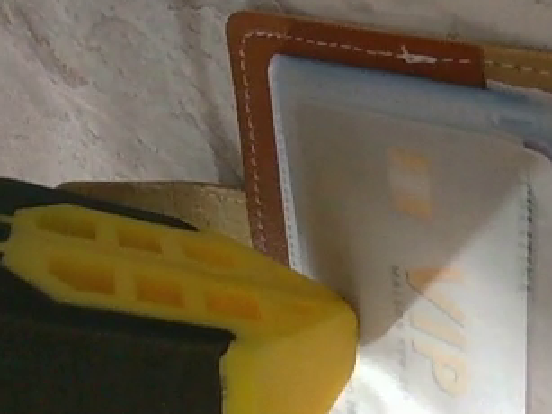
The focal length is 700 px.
the surface at (175, 204)-the surface at (506, 83) closer to camera ... The surface at (506, 83)
est. distance the surface at (506, 83) to the surface at (241, 81) ... 6.0 cm
larger camera distance the surface at (137, 193) or the surface at (525, 326) ... The surface at (137, 193)
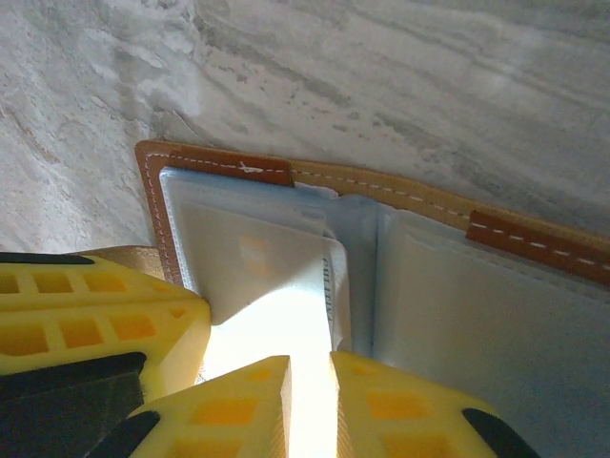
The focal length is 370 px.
the surface at (269, 343)-the surface at (340, 194) closer to camera ... The surface at (340, 194)
est. distance the surface at (98, 81) to the surface at (81, 383) ... 9.3 cm
larger camera distance the surface at (13, 292) or the surface at (81, 383) ... The surface at (13, 292)
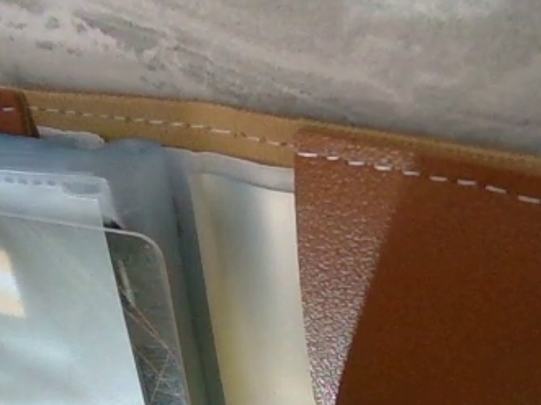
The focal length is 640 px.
est. distance the surface at (515, 327) to the surface at (4, 219) ... 6.4 cm
larger camera distance the surface at (229, 320) or the surface at (515, 327) ... The surface at (229, 320)
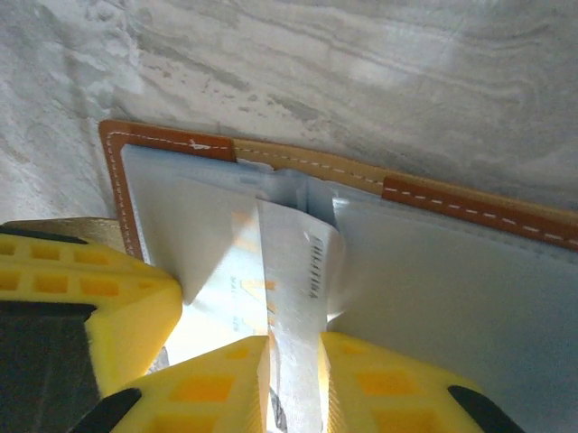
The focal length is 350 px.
est. distance the surface at (202, 130) to the surface at (365, 339) ... 7.2 cm
larger camera distance the surface at (507, 79) or the surface at (202, 130) ... The surface at (202, 130)
